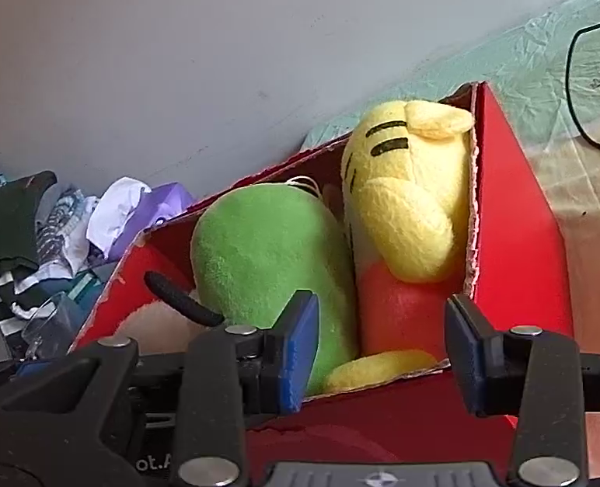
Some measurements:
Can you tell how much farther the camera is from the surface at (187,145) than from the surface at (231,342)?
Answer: Approximately 77.0 centimeters.
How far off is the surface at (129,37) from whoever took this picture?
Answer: Approximately 76.8 centimeters.
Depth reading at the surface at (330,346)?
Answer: Approximately 24.8 centimeters.
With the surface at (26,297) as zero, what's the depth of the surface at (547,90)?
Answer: Approximately -24.4 centimeters.
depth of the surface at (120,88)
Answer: Approximately 82.8 centimeters.
